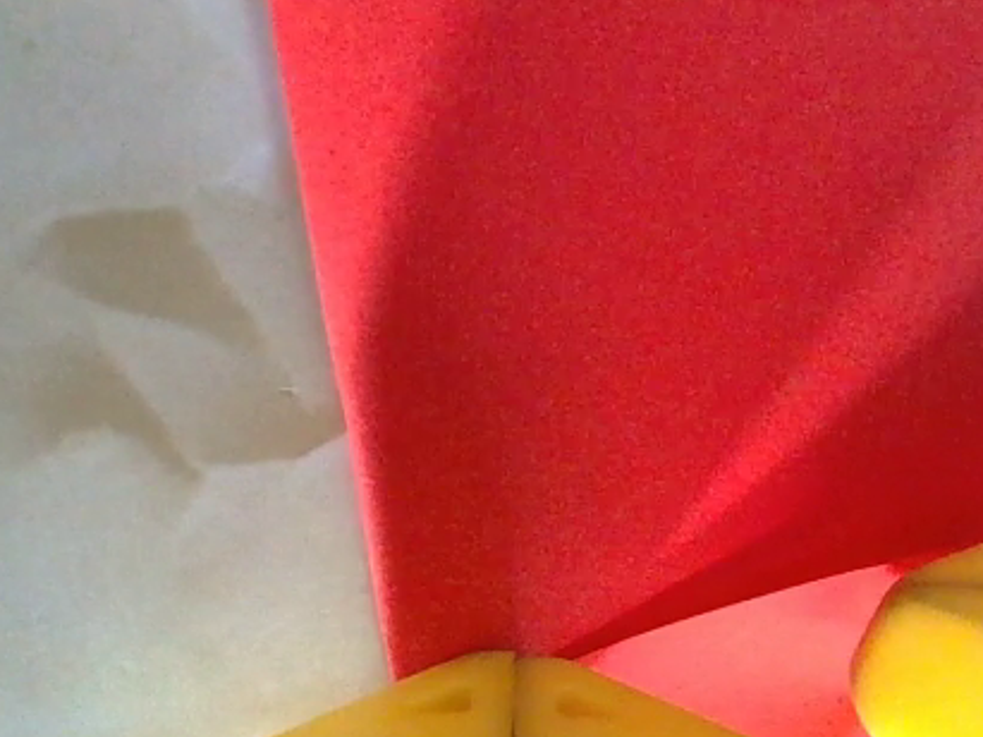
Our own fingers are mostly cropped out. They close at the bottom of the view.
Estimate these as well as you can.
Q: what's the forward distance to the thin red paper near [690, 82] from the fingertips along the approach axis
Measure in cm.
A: ~1.5 cm
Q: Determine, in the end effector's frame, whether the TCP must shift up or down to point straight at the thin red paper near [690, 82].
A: up
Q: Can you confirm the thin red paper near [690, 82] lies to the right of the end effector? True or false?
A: true
